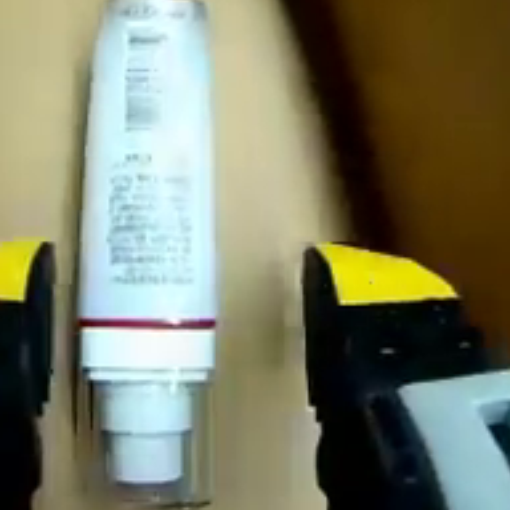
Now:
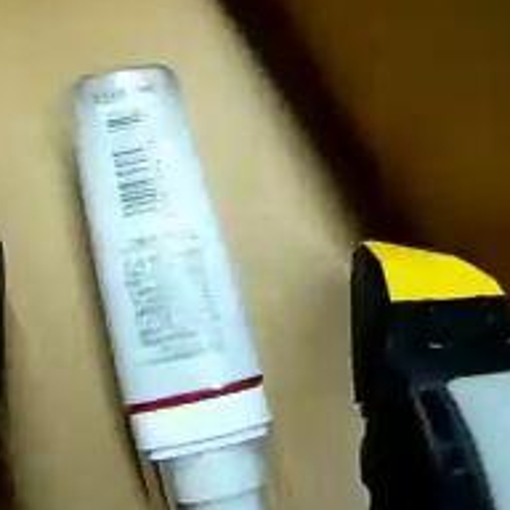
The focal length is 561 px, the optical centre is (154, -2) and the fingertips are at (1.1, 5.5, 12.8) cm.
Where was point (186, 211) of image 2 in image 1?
[184, 138]
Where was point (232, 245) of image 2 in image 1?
[219, 182]
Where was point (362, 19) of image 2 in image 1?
out of view
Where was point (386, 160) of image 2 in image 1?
[384, 133]
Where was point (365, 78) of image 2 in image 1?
[382, 51]
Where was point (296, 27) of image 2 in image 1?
out of view
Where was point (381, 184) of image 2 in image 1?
[374, 155]
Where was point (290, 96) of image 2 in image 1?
[308, 53]
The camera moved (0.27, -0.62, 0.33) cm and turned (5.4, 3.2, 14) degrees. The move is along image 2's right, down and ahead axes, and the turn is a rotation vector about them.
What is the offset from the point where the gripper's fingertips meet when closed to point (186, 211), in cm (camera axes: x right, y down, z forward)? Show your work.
Match in image 1: (184, 138)
Lens distortion: too large to triangulate
Estimated depth ≈ 11.1 cm
Right of the camera ≈ 0.7 cm
Down from the camera ≈ 4.4 cm
From the fingertips = (right, down, depth) − fingertips = (0.7, 4.4, 11.1) − (1.1, 5.5, 12.8) = (-0.4, -1.1, -1.7) cm
Between the fingers? maybe
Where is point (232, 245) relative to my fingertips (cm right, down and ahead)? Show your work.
Match in image 1: (219, 182)
Lens distortion: too large to triangulate
Estimated depth ≈ 13.7 cm
Right of the camera ≈ 2.1 cm
Down from the camera ≈ 6.5 cm
From the fingertips = (right, down, depth) − fingertips = (2.1, 6.5, 13.7) − (1.1, 5.5, 12.8) = (1.0, 1.0, 0.9) cm
Between the fingers? maybe
